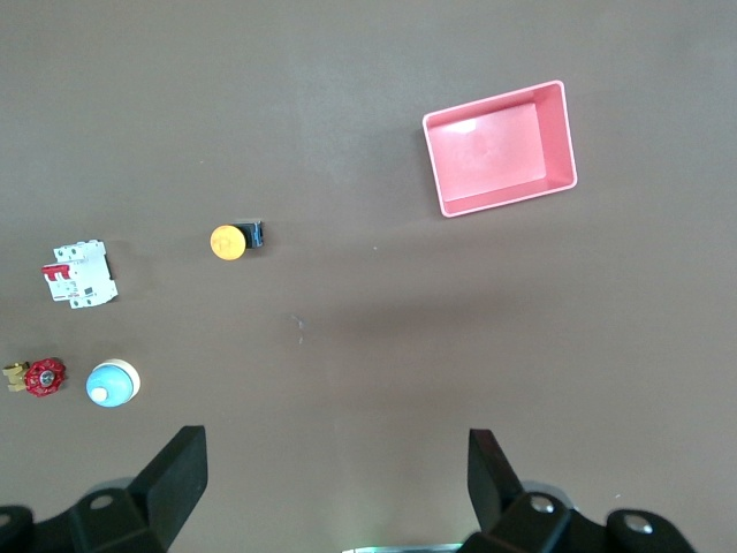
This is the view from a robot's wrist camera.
The distance from the fingertips to the pink box at [500, 149] is 0.447 meters.
To aim directly at the yellow button at [226, 241], the end effector must shift, in its own camera frame, up.
The forward offset of the yellow button at [226, 241] from the gripper's fingertips along the tool axis is 0.339 meters.
With the gripper as reference, the yellow button at [226, 241] sits to the left.
